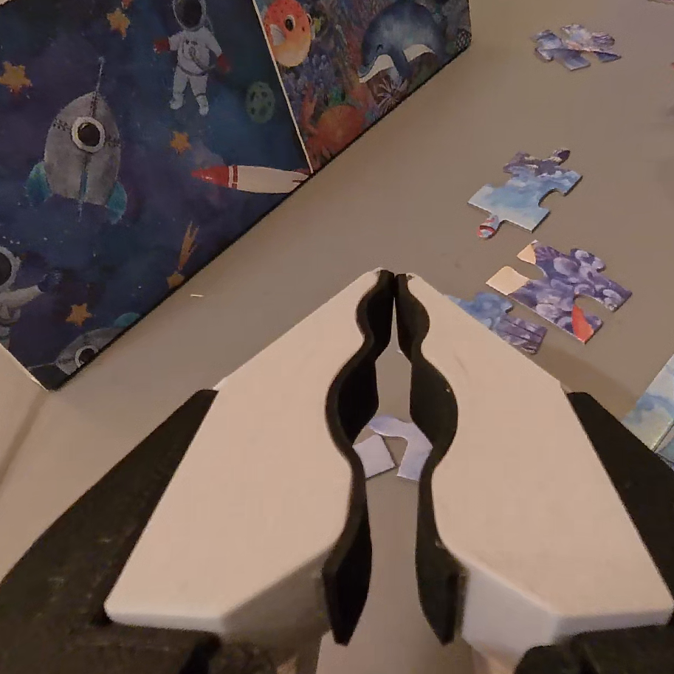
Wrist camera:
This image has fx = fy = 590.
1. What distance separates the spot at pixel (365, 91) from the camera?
30.2 cm
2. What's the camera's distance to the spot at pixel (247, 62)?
24.7 cm
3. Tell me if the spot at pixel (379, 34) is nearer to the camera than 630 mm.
yep
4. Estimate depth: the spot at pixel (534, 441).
8.4 cm
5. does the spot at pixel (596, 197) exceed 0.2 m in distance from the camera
yep
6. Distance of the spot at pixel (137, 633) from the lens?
6.6 cm
